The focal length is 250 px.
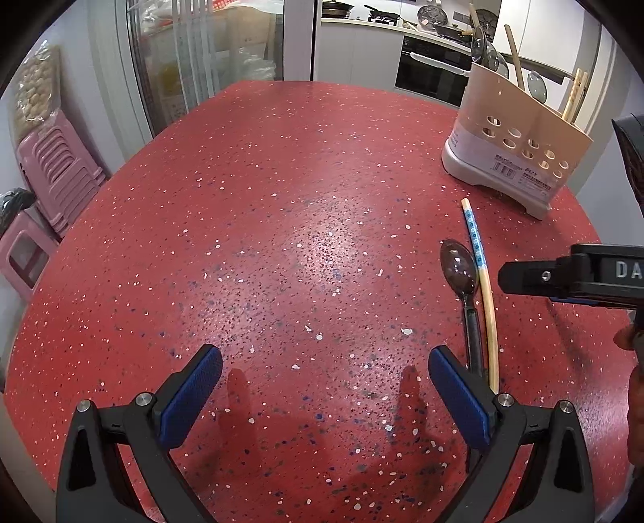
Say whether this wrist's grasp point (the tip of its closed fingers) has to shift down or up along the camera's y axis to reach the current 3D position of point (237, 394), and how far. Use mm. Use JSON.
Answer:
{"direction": "down", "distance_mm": 28}

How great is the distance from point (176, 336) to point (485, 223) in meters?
0.268

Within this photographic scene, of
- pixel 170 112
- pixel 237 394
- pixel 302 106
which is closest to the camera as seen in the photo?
pixel 237 394

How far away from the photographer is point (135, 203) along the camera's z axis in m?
0.193

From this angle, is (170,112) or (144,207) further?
(170,112)

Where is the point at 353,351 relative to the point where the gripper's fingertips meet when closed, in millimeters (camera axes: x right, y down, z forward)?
(16, 7, 1)

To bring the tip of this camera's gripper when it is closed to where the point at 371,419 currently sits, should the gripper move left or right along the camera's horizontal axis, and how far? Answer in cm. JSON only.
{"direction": "right", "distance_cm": 2.4}

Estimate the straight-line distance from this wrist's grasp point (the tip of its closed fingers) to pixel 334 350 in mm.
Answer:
8

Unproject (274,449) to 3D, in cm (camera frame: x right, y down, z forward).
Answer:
(-2.5, 8.7, 10.0)

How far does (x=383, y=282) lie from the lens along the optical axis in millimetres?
157

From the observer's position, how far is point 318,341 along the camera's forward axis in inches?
5.26

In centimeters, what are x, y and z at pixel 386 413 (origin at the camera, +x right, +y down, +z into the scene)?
(3.2, 7.2, 11.3)

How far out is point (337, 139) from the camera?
0.260 meters

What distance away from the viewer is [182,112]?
0.595 metres

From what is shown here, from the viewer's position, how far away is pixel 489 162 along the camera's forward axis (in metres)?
0.202

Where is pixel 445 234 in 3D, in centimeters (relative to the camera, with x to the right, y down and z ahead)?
(9.8, -3.3, 18.5)

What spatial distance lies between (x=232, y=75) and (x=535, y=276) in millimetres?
826

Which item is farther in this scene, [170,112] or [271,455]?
[170,112]

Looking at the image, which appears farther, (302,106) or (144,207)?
(302,106)

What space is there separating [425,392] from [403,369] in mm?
19

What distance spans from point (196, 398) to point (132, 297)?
0.110m

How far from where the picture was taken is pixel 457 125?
211 millimetres

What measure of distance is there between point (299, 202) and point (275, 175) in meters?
0.046

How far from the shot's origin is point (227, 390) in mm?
115

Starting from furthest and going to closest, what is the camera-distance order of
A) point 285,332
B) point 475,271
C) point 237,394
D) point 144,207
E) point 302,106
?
point 302,106 > point 144,207 > point 475,271 > point 285,332 > point 237,394

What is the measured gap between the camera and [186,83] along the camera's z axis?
49.4 centimetres

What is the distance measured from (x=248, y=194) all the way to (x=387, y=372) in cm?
17.2
